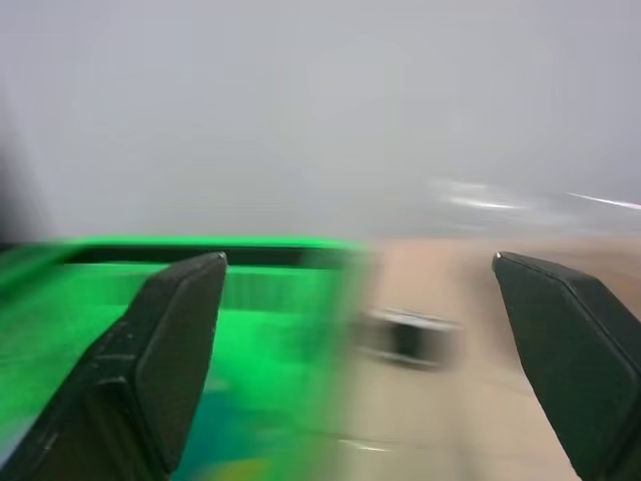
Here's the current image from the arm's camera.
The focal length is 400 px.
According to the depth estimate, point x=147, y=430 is 6.1 cm from the camera.
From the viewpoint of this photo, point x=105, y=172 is 76.8 cm away.
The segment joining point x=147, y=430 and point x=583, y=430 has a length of 7.2 cm.
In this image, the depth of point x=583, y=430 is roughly 6.6 cm.
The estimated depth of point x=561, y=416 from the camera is 7.2 cm.
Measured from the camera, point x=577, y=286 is 7.2 cm away.
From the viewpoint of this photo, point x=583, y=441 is 6.6 cm away.
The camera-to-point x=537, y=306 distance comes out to 8.1 cm.
